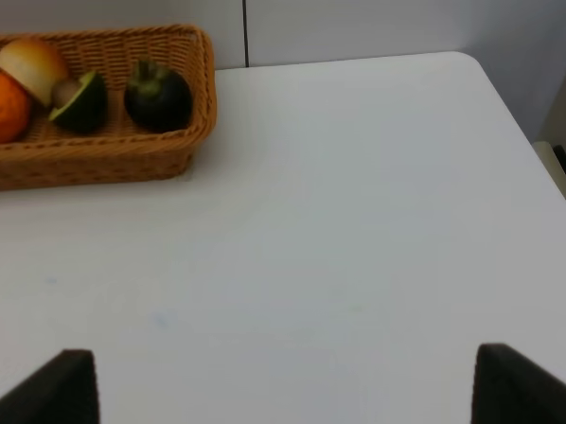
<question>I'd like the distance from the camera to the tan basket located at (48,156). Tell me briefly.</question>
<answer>The tan basket sits 0.476m from the camera.</answer>
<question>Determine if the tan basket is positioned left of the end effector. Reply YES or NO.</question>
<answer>YES</answer>
